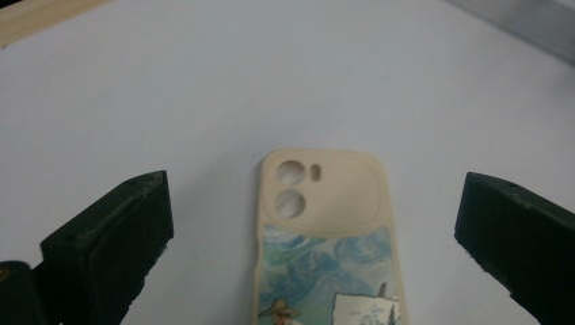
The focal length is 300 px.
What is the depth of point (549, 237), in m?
0.063
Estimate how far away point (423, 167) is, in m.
0.212
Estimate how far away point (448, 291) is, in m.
0.172
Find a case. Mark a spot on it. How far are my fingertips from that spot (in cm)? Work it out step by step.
Where the fingertips would meet: at (312, 182), depth ≈ 11.4 cm
Case: at (326, 237), depth ≈ 17.2 cm
Forward = object depth - fingertip depth = 17.2 - 11.4 = 5.8 cm
Right of the fingertips ≈ 1.3 cm
Down from the fingertips ≈ 3.6 cm
Total distance = sqrt(forward^2 + right^2 + down^2) = sqrt(5.8^2 + 1.3^2 + 3.6^2) = 6.9 cm
